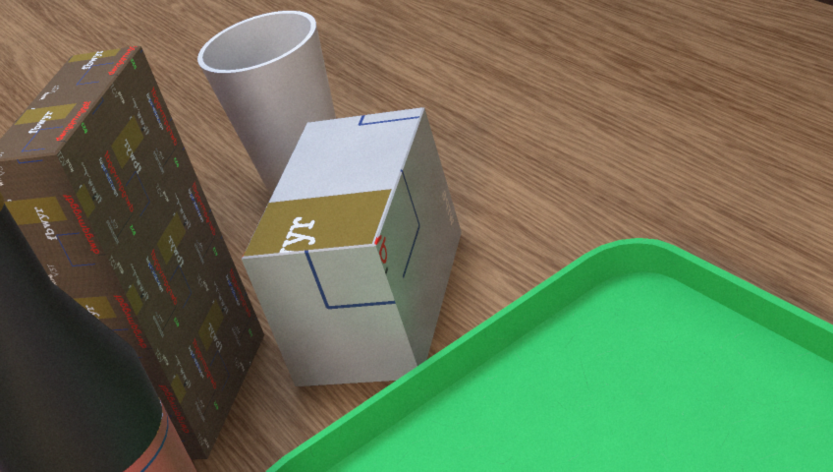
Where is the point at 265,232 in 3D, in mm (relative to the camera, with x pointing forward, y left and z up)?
(600, 72, 2)

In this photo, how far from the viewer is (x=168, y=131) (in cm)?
59.6

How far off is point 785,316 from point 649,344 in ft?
0.208

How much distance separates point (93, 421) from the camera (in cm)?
42.3

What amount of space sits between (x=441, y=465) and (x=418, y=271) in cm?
10.7

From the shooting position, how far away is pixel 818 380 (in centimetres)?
54.1

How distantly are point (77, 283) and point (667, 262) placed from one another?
0.279 meters

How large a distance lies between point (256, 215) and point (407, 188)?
7.31 inches

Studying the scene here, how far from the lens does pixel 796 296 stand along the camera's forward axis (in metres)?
0.592

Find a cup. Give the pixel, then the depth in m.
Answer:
(269, 88), 0.723 m

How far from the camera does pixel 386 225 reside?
1.917ft

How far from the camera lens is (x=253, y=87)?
28.42 inches

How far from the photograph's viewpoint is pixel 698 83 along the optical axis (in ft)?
2.526

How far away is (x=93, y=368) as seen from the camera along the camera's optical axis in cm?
42.5

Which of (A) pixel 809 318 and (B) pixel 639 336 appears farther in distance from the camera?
(B) pixel 639 336

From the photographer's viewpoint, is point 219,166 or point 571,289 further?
point 219,166

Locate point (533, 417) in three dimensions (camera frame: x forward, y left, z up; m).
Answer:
(0.568, -0.053, -0.082)

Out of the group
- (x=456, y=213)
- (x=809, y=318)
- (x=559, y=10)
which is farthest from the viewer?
(x=559, y=10)
